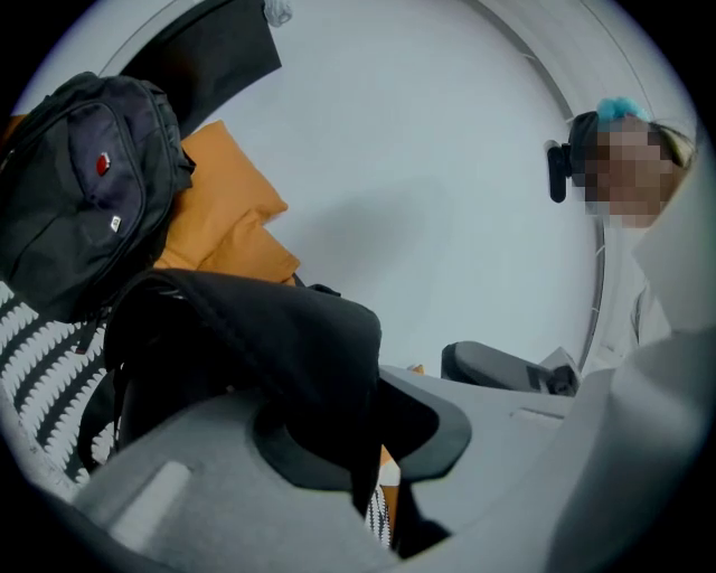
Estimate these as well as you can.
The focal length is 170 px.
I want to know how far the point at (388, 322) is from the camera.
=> 0.681 meters.
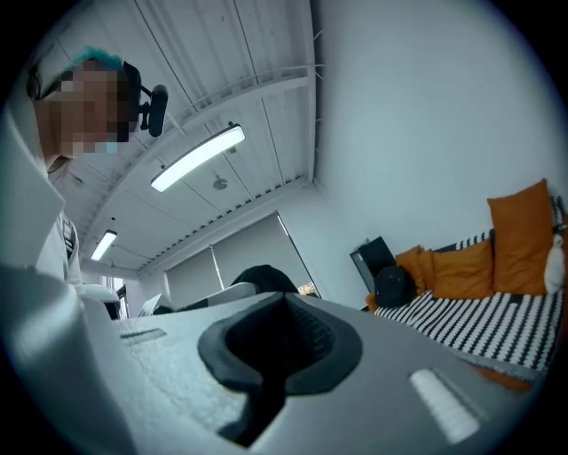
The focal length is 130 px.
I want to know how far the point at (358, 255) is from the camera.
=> 1.548 meters.
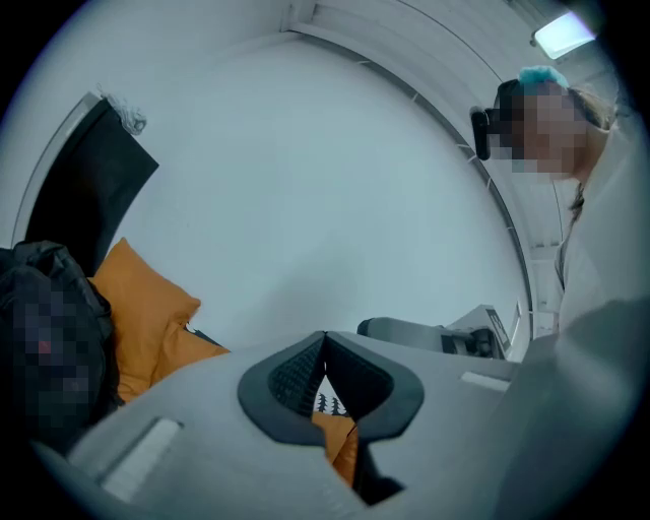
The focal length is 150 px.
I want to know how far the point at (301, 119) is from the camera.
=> 0.661 meters.
